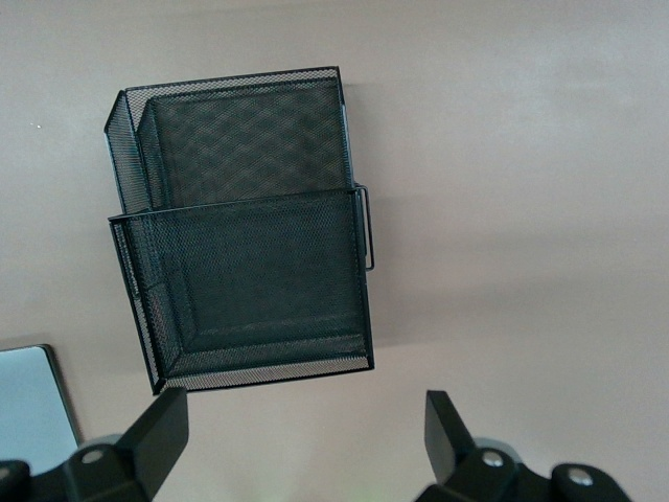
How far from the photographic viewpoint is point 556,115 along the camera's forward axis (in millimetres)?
541

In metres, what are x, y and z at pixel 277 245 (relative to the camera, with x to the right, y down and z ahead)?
(-0.082, -0.010, 0.556)

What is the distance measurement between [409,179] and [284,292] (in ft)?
0.76

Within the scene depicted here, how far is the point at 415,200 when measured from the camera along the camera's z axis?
0.56 meters

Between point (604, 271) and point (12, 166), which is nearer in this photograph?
point (12, 166)

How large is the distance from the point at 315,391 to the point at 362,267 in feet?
0.89

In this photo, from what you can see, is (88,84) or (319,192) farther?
(88,84)

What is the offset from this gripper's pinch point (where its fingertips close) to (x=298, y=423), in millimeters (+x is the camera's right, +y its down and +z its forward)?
(-49, 205, 462)

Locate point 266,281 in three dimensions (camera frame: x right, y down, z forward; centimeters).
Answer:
(-9.9, 4.1, 56.5)

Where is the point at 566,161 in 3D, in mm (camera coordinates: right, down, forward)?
(316, -126, 555)

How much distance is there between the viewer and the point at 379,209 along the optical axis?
55.9cm

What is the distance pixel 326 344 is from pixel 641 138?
0.51 m

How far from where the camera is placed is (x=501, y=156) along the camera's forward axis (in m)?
0.55

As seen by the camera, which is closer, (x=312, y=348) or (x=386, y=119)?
(x=312, y=348)

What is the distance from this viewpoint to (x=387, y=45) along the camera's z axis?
1.687 feet

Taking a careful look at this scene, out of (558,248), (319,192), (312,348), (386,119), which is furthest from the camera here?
(558,248)

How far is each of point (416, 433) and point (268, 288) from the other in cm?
33.3

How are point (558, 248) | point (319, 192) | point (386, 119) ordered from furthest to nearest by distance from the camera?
point (558, 248) > point (386, 119) > point (319, 192)

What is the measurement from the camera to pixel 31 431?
60.6 cm

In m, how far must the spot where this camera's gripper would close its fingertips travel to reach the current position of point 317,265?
0.40

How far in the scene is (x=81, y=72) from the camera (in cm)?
50.6

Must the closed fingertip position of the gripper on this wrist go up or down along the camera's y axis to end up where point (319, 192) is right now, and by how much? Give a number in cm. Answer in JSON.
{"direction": "up", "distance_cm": 12.0}

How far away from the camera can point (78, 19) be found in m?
0.49

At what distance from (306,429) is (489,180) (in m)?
0.46

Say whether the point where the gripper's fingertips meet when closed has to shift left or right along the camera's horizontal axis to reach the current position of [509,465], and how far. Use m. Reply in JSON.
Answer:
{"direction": "right", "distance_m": 0.055}

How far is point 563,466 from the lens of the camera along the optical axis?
0.10 metres

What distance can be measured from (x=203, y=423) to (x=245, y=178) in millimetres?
379
